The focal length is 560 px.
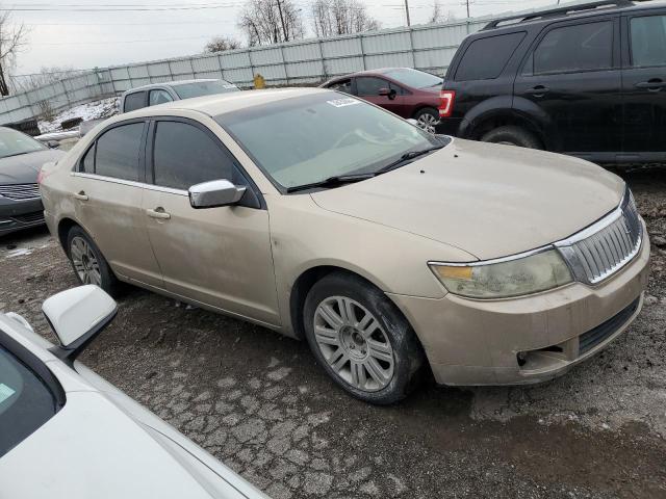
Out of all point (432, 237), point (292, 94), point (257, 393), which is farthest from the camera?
point (292, 94)

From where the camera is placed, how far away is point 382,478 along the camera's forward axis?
2.48 meters

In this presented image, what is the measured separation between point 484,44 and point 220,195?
4.22 m

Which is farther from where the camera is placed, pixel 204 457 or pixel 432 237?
pixel 432 237

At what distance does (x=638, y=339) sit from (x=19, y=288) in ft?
18.3

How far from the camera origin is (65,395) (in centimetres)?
174

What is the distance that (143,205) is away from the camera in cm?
388

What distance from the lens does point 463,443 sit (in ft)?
8.59

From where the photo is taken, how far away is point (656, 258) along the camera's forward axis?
414cm

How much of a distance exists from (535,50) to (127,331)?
473 centimetres

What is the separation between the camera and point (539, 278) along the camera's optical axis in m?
2.44

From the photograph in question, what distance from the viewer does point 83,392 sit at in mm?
1768

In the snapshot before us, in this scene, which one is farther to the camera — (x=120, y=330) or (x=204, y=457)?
(x=120, y=330)

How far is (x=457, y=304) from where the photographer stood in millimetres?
2438

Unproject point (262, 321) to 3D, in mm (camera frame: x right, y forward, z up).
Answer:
(-422, 3391, -434)

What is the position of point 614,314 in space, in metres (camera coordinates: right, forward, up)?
(1.31, 2.63, -0.30)

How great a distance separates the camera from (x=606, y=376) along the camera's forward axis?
2.92 metres

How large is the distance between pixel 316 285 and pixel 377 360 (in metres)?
0.49

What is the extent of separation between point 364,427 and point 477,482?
2.10ft

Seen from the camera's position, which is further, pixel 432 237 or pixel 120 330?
pixel 120 330

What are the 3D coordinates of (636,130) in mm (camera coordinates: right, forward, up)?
(2779, 5172, 1092)

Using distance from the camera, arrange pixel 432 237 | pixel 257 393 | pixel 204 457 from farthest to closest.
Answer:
pixel 257 393 > pixel 432 237 > pixel 204 457

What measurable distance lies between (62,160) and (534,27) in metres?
4.73
